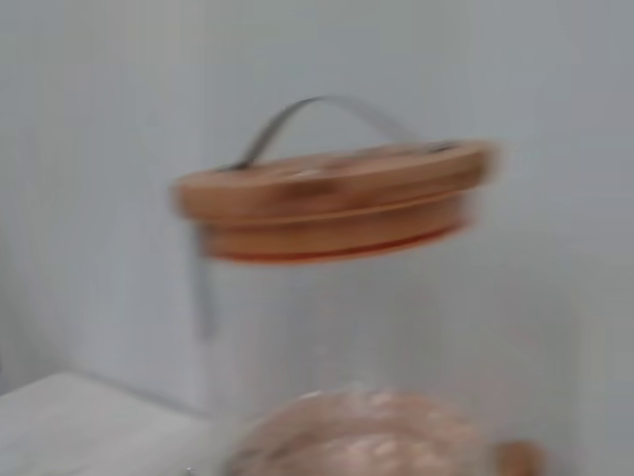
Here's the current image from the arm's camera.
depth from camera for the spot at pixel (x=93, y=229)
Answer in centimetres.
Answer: 75.2 cm
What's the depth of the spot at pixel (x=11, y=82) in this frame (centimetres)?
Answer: 77.7 cm
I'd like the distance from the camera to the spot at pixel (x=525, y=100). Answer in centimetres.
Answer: 37.8 cm
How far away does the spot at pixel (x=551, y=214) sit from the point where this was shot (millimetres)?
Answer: 388 mm
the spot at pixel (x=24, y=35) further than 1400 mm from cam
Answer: No
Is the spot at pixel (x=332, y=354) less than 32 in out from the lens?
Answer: Yes
